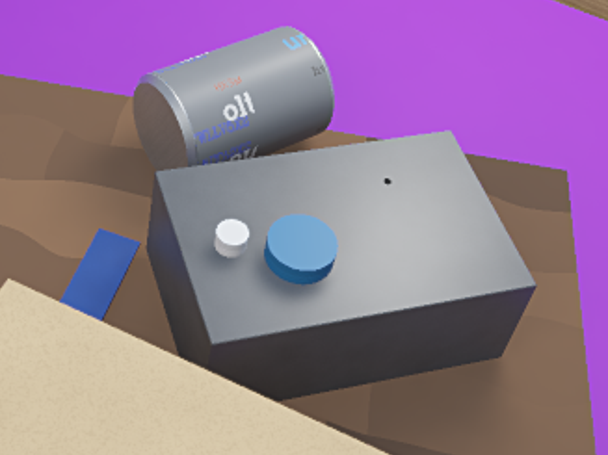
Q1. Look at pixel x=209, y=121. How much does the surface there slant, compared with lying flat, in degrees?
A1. 44°.

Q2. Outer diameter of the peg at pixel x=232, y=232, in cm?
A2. 1.7 cm.

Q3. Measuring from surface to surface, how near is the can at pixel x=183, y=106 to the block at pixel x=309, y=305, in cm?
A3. 2.3 cm.

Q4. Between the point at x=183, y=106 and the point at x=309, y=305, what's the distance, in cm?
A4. 15.2 cm.

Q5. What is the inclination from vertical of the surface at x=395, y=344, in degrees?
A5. 0°.

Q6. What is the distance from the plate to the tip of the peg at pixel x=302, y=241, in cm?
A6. 1.2 cm.

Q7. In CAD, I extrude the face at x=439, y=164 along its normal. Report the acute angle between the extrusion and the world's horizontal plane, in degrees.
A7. 90°.

